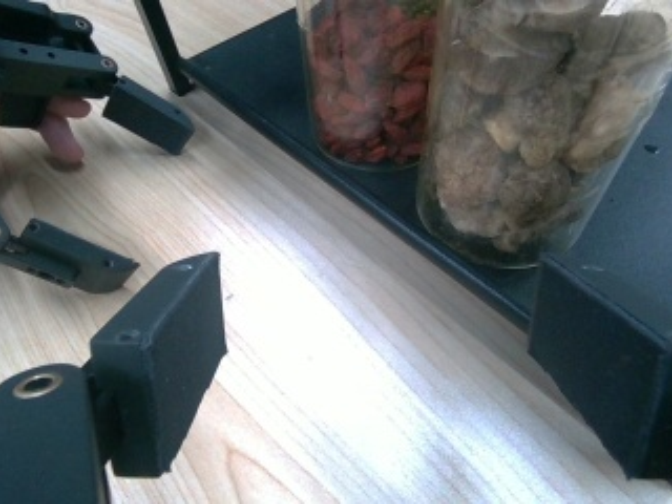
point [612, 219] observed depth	17.8 cm
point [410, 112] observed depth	18.1 cm
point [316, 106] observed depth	19.6 cm
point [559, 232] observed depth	15.7 cm
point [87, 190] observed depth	23.0 cm
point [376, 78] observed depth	17.0 cm
